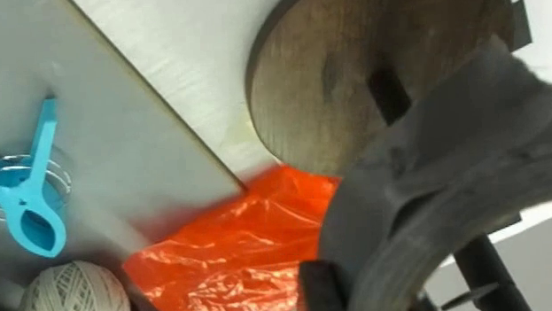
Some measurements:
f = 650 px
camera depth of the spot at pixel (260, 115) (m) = 0.419
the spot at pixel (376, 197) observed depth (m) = 0.150
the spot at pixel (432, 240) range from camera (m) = 0.135
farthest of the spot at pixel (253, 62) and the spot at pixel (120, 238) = spot at pixel (120, 238)
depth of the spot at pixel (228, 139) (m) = 0.444
